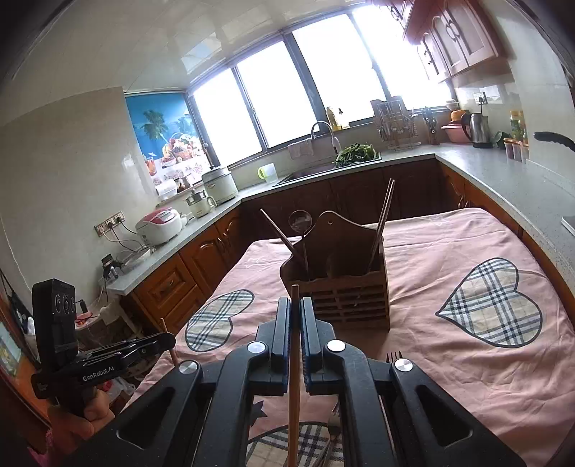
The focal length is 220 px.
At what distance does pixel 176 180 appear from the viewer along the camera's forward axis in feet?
5.972

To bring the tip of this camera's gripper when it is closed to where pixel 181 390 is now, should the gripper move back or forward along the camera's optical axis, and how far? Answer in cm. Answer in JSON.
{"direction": "back", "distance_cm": 7.7}

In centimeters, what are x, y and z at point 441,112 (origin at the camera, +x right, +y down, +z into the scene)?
(118.5, -106.4, 122.0)

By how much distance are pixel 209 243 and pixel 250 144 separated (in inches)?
54.07

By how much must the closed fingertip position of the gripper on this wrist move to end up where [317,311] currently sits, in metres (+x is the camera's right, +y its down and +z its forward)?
(0.038, 0.064, 0.203)

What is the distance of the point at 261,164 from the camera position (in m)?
2.074

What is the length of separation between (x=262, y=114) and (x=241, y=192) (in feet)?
2.861

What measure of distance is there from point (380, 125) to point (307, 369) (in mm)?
1734

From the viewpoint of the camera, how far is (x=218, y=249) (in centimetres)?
142.6

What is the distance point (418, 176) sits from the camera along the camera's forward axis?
3.736 feet

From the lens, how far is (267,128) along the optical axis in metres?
2.062

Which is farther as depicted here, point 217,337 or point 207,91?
point 207,91

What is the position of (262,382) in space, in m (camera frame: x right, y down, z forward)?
(-0.010, 0.047, 0.066)

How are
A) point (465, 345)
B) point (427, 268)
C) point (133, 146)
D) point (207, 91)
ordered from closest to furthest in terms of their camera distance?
point (465, 345), point (427, 268), point (133, 146), point (207, 91)

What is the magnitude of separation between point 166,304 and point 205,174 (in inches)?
45.98

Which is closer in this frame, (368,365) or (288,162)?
(368,365)

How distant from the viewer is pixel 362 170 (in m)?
1.256

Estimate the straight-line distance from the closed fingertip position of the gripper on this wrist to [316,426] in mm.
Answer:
207

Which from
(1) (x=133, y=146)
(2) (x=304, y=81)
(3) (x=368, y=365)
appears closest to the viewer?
(3) (x=368, y=365)

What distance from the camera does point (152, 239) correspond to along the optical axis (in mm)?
1232

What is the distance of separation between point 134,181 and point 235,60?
1.627 meters

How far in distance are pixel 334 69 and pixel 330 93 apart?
10.43 inches

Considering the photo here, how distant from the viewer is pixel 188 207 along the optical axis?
5.412ft

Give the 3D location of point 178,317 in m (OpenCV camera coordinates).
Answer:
(-0.635, 0.396, 1.070)

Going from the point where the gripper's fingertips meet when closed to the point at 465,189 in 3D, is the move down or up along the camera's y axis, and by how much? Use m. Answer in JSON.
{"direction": "up", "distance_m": 0.273}

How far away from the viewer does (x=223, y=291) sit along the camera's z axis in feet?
1.907

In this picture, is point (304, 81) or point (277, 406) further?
point (304, 81)
